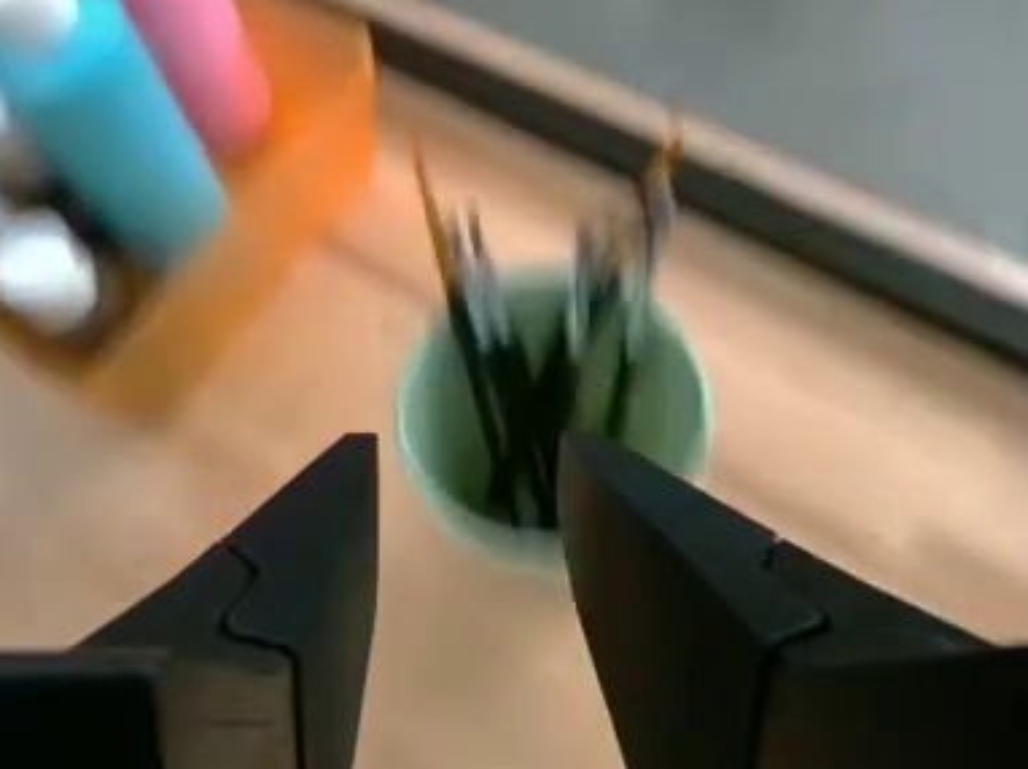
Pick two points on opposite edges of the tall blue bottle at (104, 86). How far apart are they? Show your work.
True size ≈ 4.7 cm
Endpoints: (28, 134), (149, 59)
Apparent size = √((149 - 28)² + (134 - 59)²) = 142 px
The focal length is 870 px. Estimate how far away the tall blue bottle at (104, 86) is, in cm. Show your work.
Depth = focal length · true size / apparent size = 870 · 4.7 / 142 = 28.8 cm
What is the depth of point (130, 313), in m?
0.352
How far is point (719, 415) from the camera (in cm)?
32.6
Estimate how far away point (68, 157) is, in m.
0.296
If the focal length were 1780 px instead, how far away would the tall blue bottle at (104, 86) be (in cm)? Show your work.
Depth = focal length · true size / apparent size = 1780 · 4.7 / 142 = 58.9 cm
